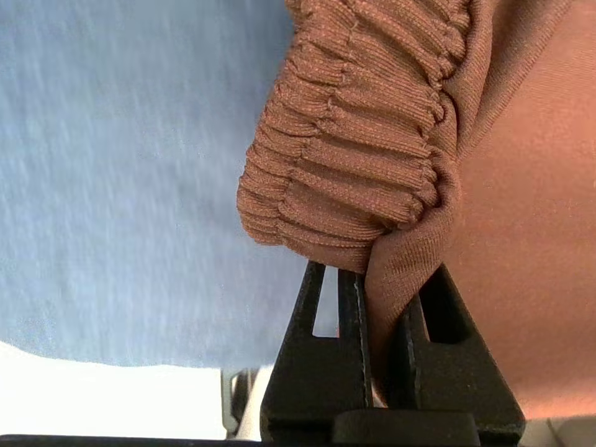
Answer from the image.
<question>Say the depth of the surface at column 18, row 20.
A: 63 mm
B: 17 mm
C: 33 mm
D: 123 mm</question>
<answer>D: 123 mm</answer>
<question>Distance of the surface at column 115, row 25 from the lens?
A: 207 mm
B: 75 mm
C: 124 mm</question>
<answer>C: 124 mm</answer>
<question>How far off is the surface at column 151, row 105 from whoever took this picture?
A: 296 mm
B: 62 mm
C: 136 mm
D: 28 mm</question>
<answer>C: 136 mm</answer>
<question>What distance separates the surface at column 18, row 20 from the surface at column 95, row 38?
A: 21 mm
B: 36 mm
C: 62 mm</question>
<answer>A: 21 mm</answer>
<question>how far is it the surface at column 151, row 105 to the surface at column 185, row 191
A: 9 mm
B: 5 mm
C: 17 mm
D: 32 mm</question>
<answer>D: 32 mm</answer>
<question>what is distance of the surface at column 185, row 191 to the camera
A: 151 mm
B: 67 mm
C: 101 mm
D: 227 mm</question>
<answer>A: 151 mm</answer>
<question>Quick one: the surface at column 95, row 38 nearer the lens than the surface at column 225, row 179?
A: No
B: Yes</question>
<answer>B: Yes</answer>
